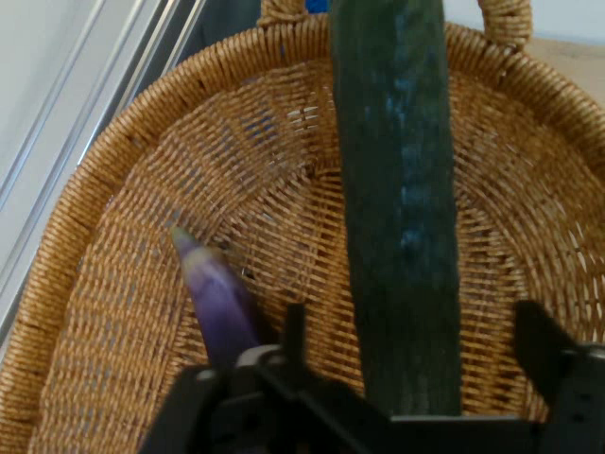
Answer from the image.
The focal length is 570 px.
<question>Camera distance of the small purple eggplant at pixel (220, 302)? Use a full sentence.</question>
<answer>Relative to the camera, the small purple eggplant at pixel (220, 302) sits at a depth of 0.283 metres.</answer>
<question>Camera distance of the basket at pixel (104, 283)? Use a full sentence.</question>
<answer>Relative to the camera, the basket at pixel (104, 283) sits at a depth of 0.287 metres.</answer>
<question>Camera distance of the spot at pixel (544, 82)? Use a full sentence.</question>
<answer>Relative to the camera, the spot at pixel (544, 82) sits at a depth of 0.233 metres.</answer>
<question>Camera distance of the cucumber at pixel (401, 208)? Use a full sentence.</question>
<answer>Relative to the camera, the cucumber at pixel (401, 208) sits at a depth of 0.183 metres.</answer>
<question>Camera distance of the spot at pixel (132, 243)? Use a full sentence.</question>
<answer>Relative to the camera, the spot at pixel (132, 243) sits at a depth of 0.294 metres.</answer>
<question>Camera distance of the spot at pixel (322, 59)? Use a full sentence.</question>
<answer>Relative to the camera, the spot at pixel (322, 59) sits at a depth of 0.275 metres.</answer>
